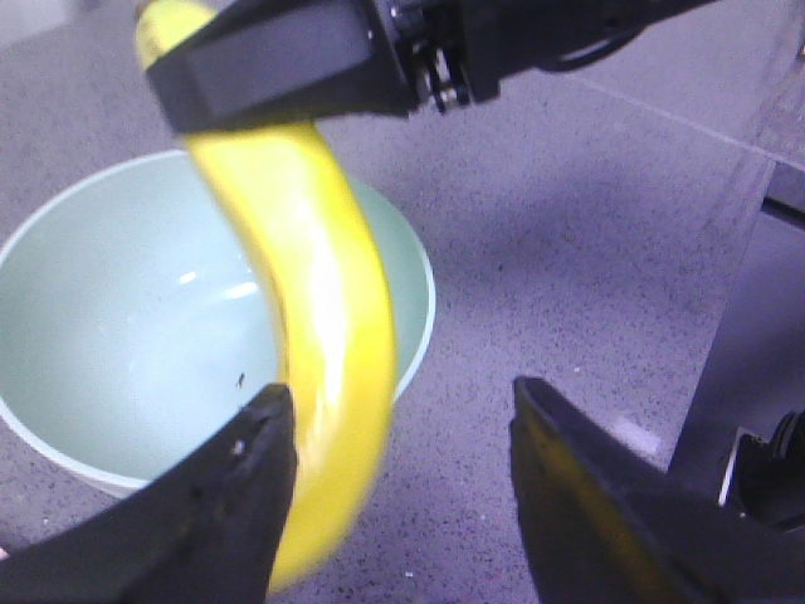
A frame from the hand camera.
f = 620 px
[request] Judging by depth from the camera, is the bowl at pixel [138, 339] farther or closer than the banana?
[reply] Farther.
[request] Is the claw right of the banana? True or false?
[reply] True.
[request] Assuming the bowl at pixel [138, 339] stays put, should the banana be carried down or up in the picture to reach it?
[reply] Down.
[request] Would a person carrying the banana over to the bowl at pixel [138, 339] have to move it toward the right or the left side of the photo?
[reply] Left.
